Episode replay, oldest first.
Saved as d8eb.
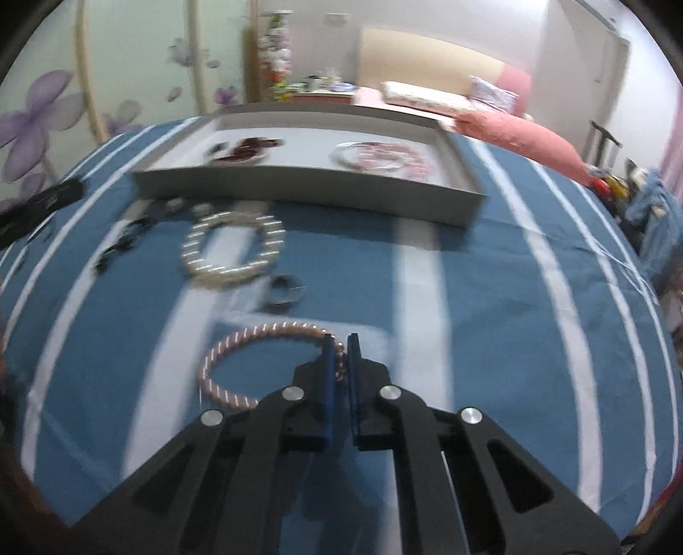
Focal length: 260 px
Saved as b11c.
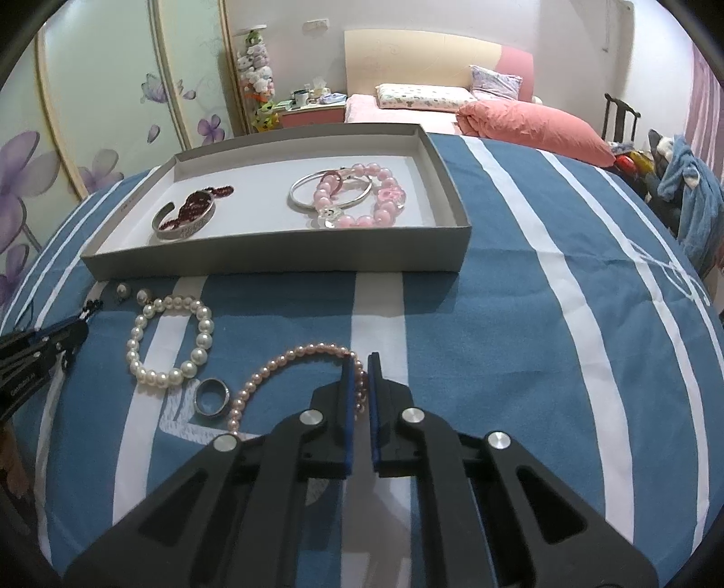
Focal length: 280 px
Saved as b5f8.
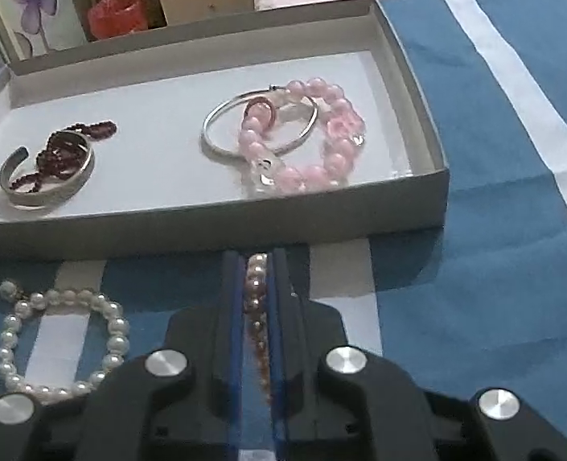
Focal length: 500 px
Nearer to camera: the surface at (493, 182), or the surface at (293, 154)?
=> The surface at (493, 182).
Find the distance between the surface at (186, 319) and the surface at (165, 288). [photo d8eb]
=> About 0.031 metres.
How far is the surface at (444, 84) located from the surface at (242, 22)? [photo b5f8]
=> About 0.158 metres.
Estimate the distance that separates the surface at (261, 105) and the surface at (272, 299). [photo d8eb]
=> About 0.310 metres.
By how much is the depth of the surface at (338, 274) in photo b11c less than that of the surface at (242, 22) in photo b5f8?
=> 0.183 metres.
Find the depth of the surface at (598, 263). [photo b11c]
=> About 0.164 metres.
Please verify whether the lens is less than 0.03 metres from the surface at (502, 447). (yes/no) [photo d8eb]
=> No.
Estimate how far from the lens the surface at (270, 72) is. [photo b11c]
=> About 1.436 metres.
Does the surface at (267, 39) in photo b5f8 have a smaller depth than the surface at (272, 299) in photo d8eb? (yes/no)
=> No.
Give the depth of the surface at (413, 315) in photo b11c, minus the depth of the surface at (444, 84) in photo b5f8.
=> -0.154 metres.
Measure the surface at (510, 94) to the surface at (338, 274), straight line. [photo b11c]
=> About 2.220 metres.
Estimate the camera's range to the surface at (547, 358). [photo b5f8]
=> About 0.168 metres.
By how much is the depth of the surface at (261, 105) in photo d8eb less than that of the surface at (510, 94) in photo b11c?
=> 1.119 metres.
